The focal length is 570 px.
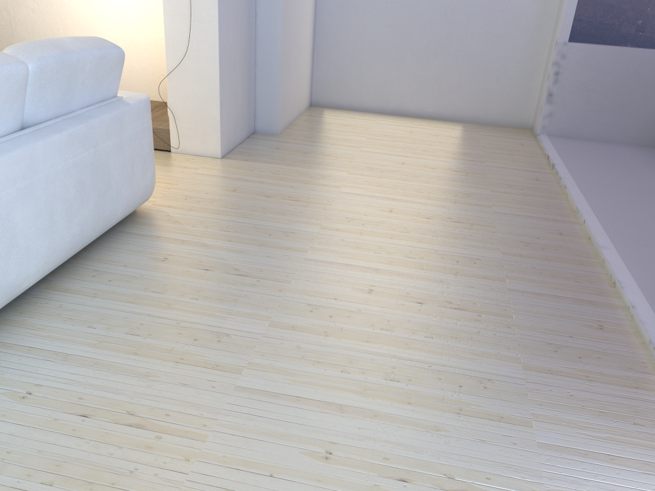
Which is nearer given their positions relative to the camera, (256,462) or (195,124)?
(256,462)

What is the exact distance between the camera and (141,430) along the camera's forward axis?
1561mm

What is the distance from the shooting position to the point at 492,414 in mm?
1708

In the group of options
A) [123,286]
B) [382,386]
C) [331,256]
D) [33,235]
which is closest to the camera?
[382,386]

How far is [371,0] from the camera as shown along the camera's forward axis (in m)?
4.92

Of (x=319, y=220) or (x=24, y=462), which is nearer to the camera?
(x=24, y=462)

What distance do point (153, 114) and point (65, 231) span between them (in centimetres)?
206

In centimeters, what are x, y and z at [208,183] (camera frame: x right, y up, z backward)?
(-69, 36, -332)

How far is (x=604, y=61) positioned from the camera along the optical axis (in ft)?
14.7

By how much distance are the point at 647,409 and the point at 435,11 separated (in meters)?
3.98

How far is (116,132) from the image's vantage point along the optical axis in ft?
8.01

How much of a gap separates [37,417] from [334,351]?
3.00ft

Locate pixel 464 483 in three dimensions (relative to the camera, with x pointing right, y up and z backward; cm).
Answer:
(35, -62, -147)

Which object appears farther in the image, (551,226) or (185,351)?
(551,226)

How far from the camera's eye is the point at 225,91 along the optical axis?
3.66 m

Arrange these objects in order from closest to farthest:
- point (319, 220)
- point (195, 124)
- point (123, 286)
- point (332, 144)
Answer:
point (123, 286) < point (319, 220) < point (195, 124) < point (332, 144)

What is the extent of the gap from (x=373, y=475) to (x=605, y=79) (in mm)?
4178

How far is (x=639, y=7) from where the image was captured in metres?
7.25

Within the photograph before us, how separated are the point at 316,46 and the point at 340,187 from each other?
229 cm

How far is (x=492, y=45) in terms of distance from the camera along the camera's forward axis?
192 inches

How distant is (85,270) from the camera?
232 centimetres

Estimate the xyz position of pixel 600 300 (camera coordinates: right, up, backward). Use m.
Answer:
(1.14, -0.23, -2.37)

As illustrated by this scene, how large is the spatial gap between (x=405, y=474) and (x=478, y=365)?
22.4 inches
